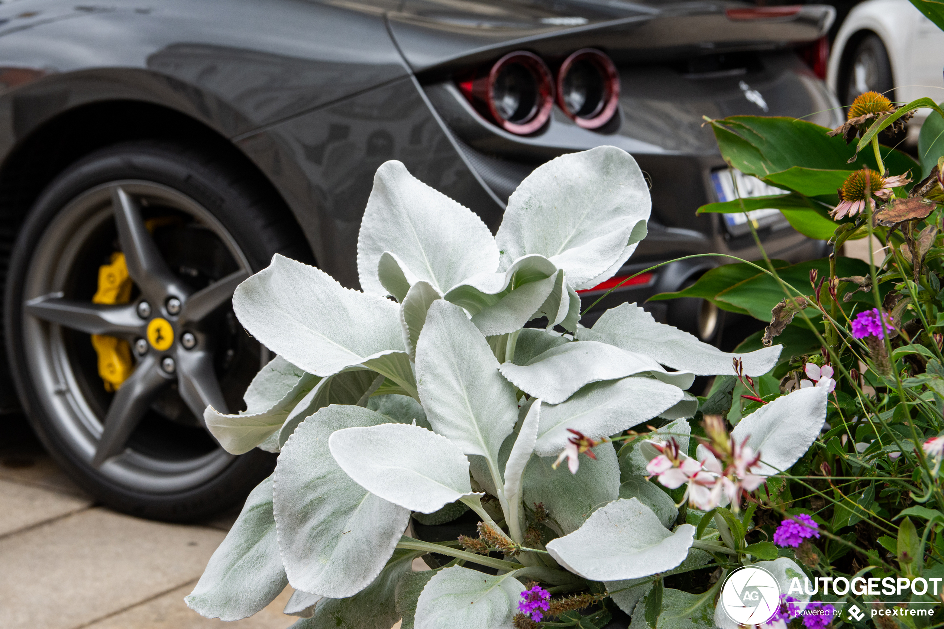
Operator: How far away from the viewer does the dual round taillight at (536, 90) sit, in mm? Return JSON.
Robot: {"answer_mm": 2326}
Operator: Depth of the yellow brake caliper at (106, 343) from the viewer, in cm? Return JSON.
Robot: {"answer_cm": 274.3}
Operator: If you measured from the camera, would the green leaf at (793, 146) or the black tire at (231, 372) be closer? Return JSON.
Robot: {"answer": "green leaf"}
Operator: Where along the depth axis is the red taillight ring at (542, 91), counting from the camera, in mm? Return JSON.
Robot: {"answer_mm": 2322}
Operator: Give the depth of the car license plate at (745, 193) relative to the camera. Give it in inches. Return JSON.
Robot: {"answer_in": 99.5}
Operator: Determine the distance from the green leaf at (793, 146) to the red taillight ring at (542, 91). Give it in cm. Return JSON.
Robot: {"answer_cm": 78.2}
